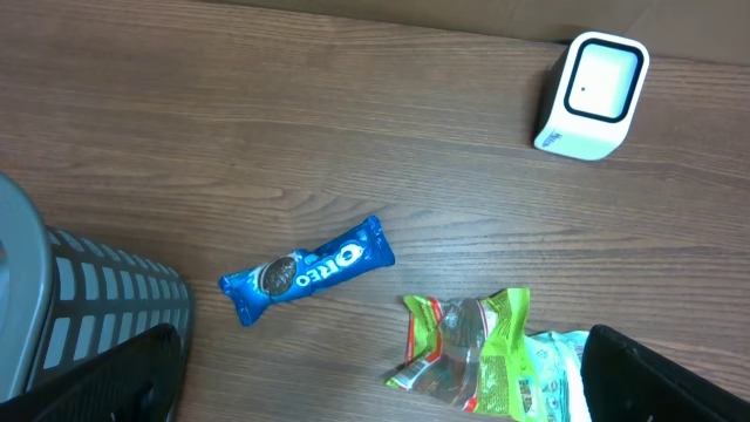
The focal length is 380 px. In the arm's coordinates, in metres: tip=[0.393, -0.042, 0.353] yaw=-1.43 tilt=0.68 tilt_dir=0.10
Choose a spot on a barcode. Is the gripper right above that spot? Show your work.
Barcode: at (404, 379)
Where the gripper would land: (363, 307)
Offset right in the image ≈ 0.044 m
Offset up in the image ≈ -0.071 m
Image right, in the arm's axes = (cos(yaw), sin(yaw)) = (cos(-1.43), sin(-1.43)) = (0.140, -0.990)
Image up, in the arm's axes = (-sin(yaw), cos(yaw)) = (0.990, 0.140)
Move = offset right × image right + offset up × image up = 0.044 × (0.140, -0.990) + (-0.071) × (0.990, 0.140) = (-0.064, -0.053) m
Goal = tip + move = (0.393, -0.042) + (-0.064, -0.053) = (0.329, -0.095) m
Length of the move = √((-0.064)² + (-0.053)²) = 0.083 m
Lined up (within 0.02 m)? 0.083 ≥ 0.02, so no
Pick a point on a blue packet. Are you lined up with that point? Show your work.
Blue packet: at (306, 271)
Where the gripper would land: (363, 307)
Offset right in the image ≈ -0.064 m
Offset up in the image ≈ 0.039 m
Image right, in the arm's axes = (cos(yaw), sin(yaw)) = (cos(-1.43), sin(-1.43)) = (0.140, -0.990)
Image up, in the arm's axes = (-sin(yaw), cos(yaw)) = (0.990, 0.140)
Move = offset right × image right + offset up × image up = -0.064 × (0.140, -0.990) + 0.039 × (0.990, 0.140) = (0.030, 0.069) m
Goal = tip + move = (0.393, -0.042) + (0.030, 0.069) = (0.423, 0.027) m
Length of the move = √(0.030² + 0.069²) = 0.075 m
Lined up (within 0.02 m)? 0.075 ≥ 0.02, so no
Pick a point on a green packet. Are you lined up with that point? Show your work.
Green packet: at (498, 373)
Where the gripper would land: (363, 307)
Offset right in the image ≈ 0.145 m
Offset up in the image ≈ -0.066 m
Image right, in the arm's axes = (cos(yaw), sin(yaw)) = (cos(-1.43), sin(-1.43)) = (0.140, -0.990)
Image up, in the arm's axes = (-sin(yaw), cos(yaw)) = (0.990, 0.140)
Move = offset right × image right + offset up × image up = 0.145 × (0.140, -0.990) + (-0.066) × (0.990, 0.140) = (-0.045, -0.153) m
Goal = tip + move = (0.393, -0.042) + (-0.045, -0.153) = (0.348, -0.195) m
Length of the move = √((-0.045)² + (-0.153)²) = 0.159 m
Lined up (within 0.02 m)? 0.159 ≥ 0.02, so no
